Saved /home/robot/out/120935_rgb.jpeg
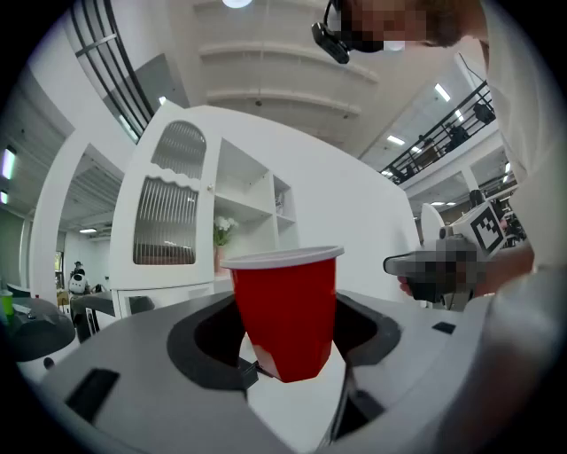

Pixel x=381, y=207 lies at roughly 59.8 inches from the camera.
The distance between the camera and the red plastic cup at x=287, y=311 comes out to 1.9 inches.
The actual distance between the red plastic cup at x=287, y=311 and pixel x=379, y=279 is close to 65.2 inches.
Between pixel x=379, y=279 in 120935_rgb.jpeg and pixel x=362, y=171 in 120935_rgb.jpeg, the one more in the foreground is pixel x=379, y=279 in 120935_rgb.jpeg.
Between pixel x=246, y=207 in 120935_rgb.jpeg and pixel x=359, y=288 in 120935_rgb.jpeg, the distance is 49.1 inches.
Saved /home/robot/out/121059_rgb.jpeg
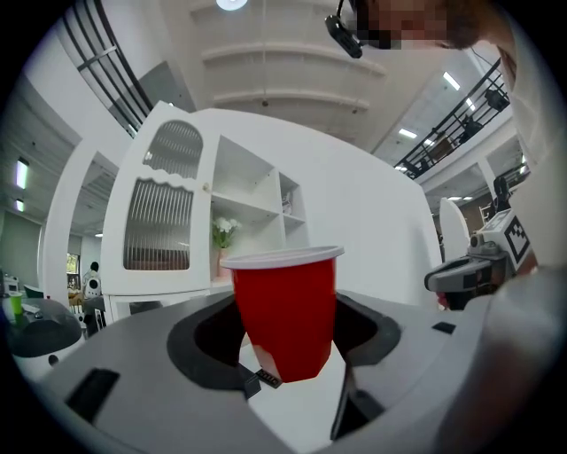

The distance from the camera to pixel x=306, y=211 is 39.4 inches.
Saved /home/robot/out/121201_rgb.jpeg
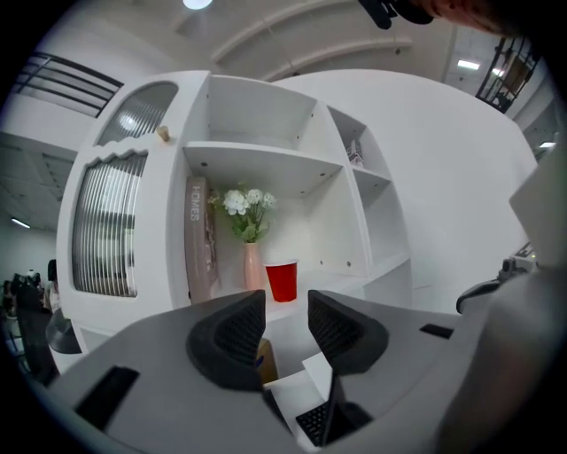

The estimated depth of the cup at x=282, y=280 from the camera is 9.5 inches.
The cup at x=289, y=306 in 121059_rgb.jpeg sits 1.9 inches from the camera.
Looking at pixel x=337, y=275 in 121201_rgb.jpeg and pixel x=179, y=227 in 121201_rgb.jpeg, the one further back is pixel x=337, y=275 in 121201_rgb.jpeg.
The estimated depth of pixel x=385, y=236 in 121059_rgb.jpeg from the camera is 45.7 inches.
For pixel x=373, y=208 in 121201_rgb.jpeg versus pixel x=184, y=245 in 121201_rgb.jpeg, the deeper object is pixel x=373, y=208 in 121201_rgb.jpeg.
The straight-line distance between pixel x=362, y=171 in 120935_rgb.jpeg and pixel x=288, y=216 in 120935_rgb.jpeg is 55.0 inches.
